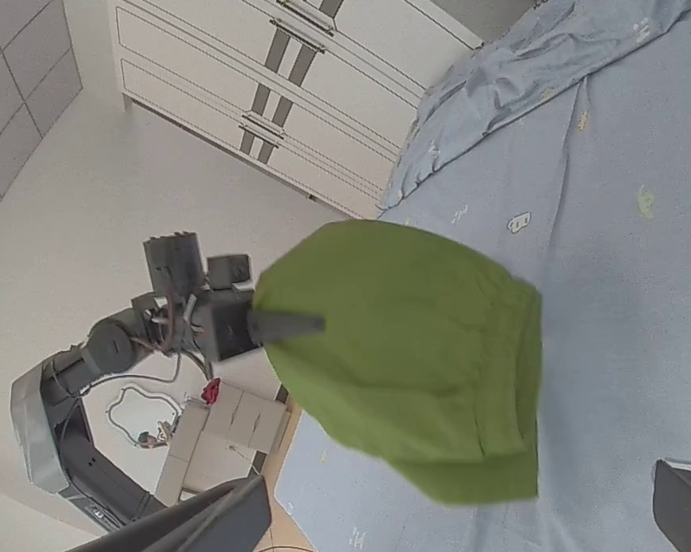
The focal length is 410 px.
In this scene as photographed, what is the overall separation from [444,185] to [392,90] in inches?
31.40

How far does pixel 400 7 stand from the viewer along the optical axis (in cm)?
121.9

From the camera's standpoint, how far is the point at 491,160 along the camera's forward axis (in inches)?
31.10

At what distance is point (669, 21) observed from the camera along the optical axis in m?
0.42

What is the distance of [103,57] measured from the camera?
9.741 feet

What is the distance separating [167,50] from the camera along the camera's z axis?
1867mm

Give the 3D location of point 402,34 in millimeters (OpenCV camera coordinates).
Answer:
(166, -842, 1316)

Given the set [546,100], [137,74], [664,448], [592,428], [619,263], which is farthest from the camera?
[137,74]

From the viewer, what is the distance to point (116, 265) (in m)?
3.31

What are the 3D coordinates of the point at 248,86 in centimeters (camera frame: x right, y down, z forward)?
(-48.9, -89.0, 190.5)

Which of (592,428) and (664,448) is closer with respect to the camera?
(664,448)

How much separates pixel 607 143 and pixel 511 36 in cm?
68.7

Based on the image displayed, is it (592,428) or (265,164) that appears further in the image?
(265,164)

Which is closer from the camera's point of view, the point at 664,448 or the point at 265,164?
the point at 664,448

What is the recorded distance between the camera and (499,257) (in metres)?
0.60

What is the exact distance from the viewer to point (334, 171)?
2.29 metres

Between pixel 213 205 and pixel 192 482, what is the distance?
7.395 ft

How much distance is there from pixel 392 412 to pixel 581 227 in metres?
0.33

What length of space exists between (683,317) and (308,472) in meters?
0.90

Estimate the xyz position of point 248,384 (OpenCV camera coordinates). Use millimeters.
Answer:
(-824, 885, 3439)

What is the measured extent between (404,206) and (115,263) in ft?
9.67

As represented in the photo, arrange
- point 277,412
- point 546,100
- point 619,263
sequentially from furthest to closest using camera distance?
point 277,412 > point 546,100 > point 619,263

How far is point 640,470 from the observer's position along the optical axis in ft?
0.84
